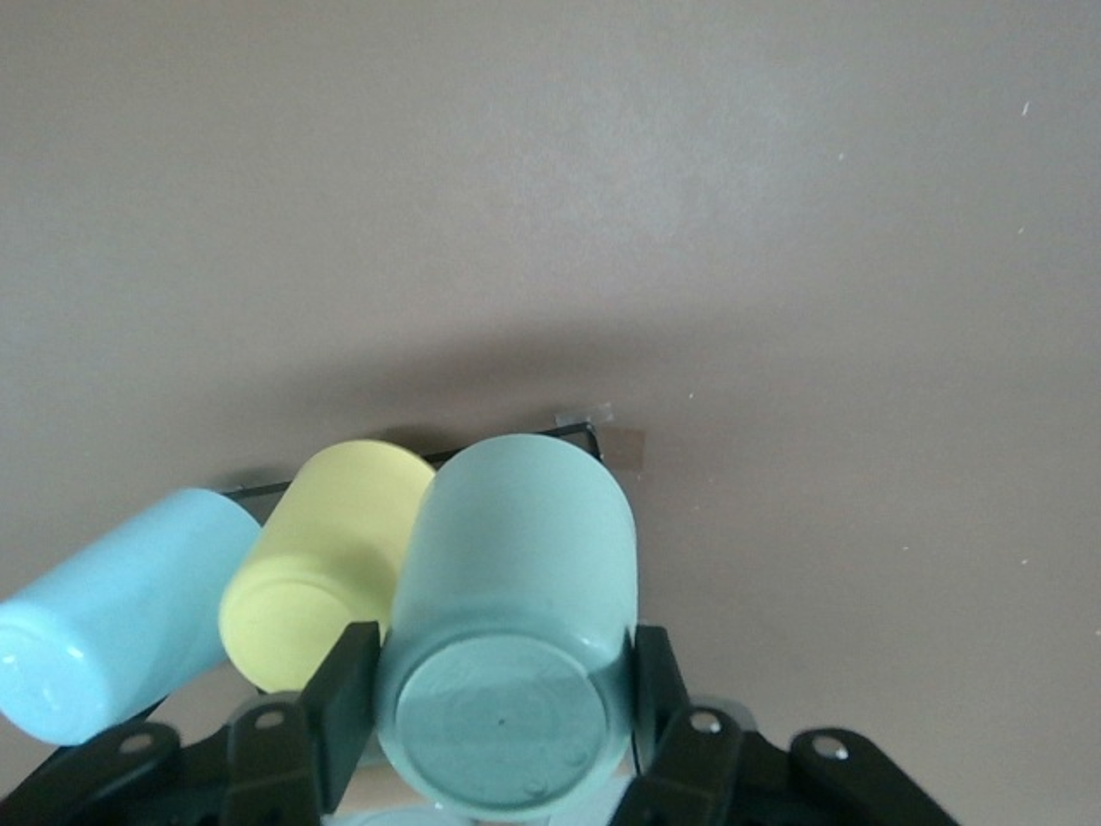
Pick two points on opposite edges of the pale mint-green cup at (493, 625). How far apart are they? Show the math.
Physical size ≈ 5.4 cm
Opposite edges: (391, 621), (633, 632)
Size in the image = sqrt((633 - 391)^2 + (632 - 621)^2) = 242 px
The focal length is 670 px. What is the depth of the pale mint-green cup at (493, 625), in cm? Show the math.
Depth = focal length * physical size / size in the image = 670 * 5.4 / 242 = 15.0 cm
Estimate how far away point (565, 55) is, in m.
0.32
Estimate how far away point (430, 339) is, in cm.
35.2
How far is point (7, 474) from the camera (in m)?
0.38
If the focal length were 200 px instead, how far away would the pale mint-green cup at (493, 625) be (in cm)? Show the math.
Depth = focal length * physical size / size in the image = 200 * 5.4 / 242 = 4.5 cm
